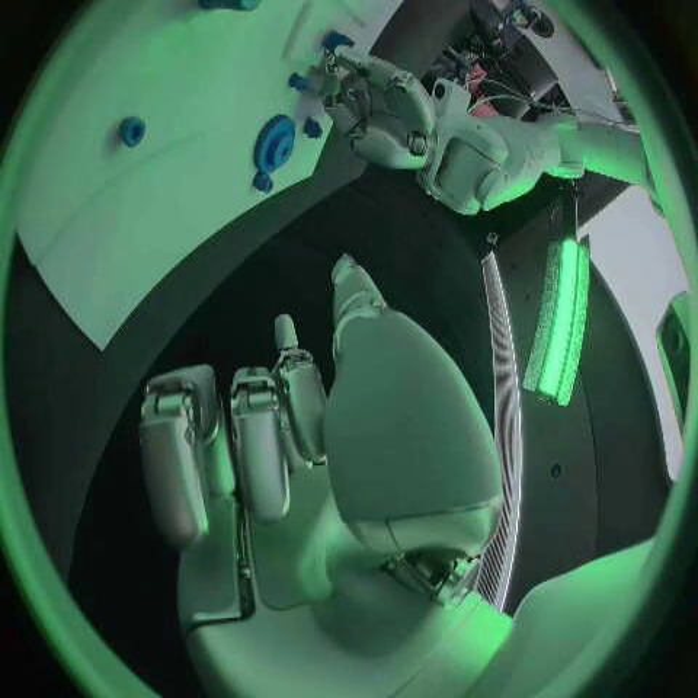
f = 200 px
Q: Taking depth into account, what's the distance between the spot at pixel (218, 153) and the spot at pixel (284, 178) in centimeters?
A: About 15.5 centimeters.
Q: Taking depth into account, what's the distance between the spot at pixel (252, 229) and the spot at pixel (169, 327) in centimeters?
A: About 18.4 centimeters.
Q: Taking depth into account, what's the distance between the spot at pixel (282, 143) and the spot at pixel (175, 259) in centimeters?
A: About 15.9 centimeters.
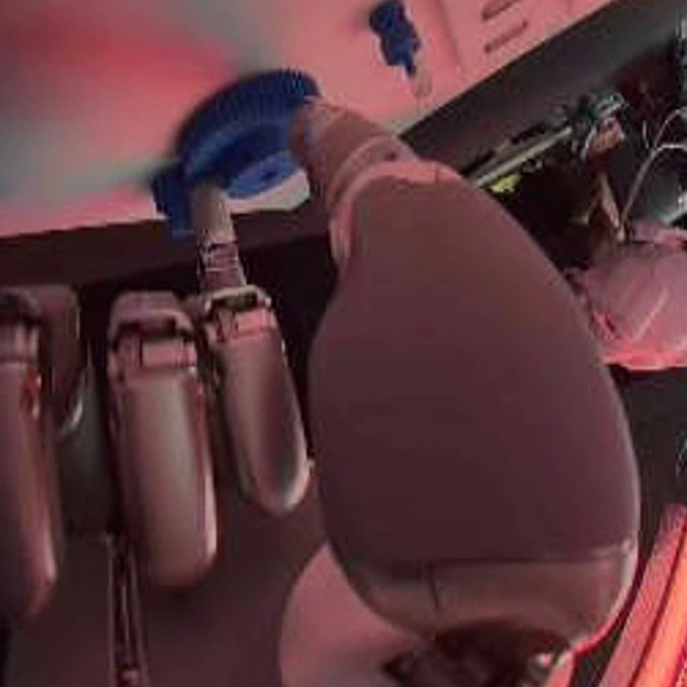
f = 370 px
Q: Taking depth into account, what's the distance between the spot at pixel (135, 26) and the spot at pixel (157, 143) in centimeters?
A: About 5.7 centimeters.
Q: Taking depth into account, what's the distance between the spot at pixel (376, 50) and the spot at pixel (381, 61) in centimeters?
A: About 1.1 centimeters.
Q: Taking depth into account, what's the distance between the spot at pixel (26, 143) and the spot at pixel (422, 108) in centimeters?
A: About 22.0 centimeters.
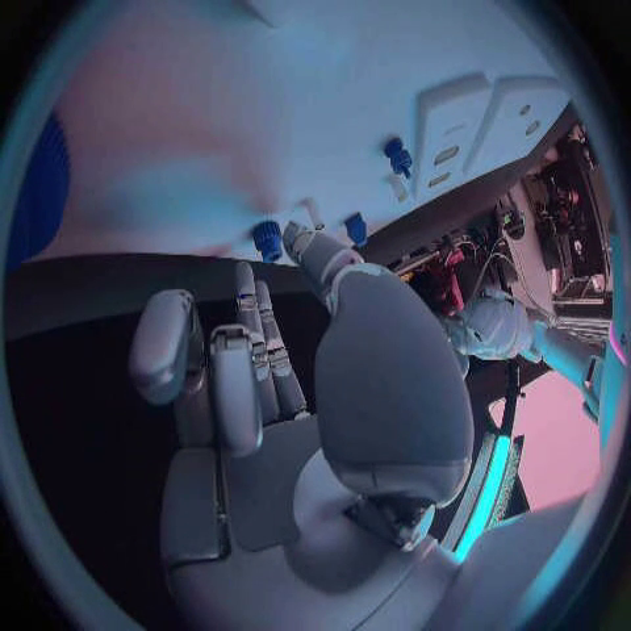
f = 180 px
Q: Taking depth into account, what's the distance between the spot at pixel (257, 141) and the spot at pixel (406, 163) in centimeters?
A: About 9.3 centimeters.
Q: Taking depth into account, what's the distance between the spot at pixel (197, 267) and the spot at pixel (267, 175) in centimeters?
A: About 10.2 centimeters.
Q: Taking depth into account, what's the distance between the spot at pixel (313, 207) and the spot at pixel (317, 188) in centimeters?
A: About 1.2 centimeters.
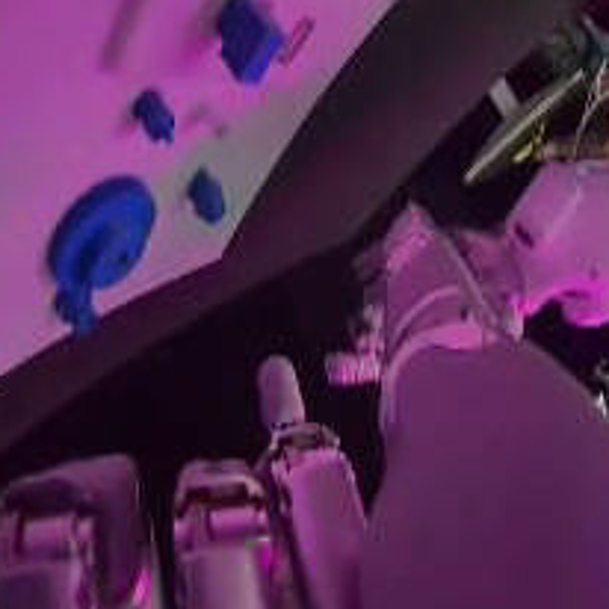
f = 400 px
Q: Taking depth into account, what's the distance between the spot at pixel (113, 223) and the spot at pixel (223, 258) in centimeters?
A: About 21.3 centimeters.
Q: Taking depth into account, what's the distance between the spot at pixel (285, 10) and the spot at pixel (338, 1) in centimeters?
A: About 3.9 centimeters.
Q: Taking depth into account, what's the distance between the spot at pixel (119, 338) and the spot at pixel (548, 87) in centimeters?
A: About 146.1 centimeters.
